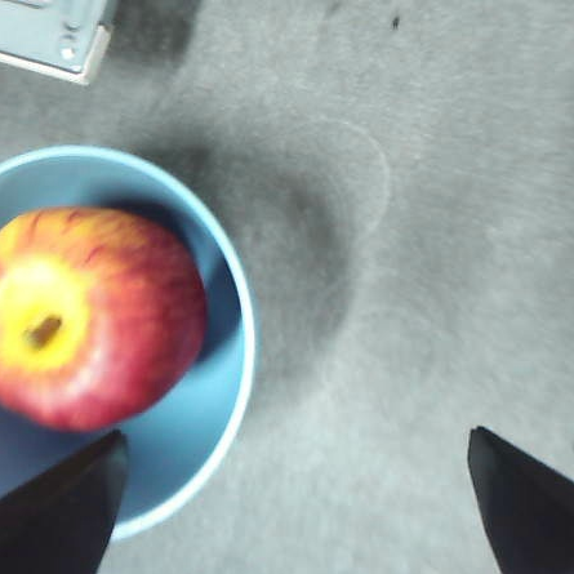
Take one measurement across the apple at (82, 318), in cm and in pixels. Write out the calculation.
Actual size ≈ 6.7 cm
Endpoints: (82, 207), (82, 430)
Size in the image = 430 - 207 = 223 px
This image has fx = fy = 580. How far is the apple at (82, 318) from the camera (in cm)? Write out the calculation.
Distance = focal length × actual size / size in the image = 580 × 6.7 / 223 = 17.4 cm
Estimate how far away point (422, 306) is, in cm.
21.4
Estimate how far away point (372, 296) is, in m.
0.217
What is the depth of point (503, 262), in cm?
20.8
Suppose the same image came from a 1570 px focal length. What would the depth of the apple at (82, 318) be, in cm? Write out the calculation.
Distance = focal length × actual size / size in the image = 1570 × 6.7 / 223 = 47.2 cm
